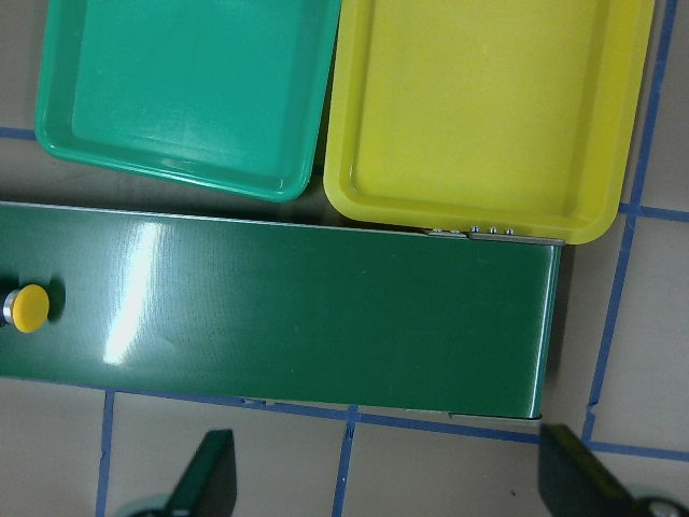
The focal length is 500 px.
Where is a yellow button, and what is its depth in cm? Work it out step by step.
Location: (29, 307)
Endpoints: (30, 284), (30, 331)
Span in the image = 331 - 284 = 47 px
Real span: about 3.8 cm
Depth = focal length * real span / span in the image = 500 * 3.8 / 47 = 40.4 cm
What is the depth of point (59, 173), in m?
0.475
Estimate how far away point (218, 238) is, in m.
0.410
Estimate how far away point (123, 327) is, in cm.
42.1
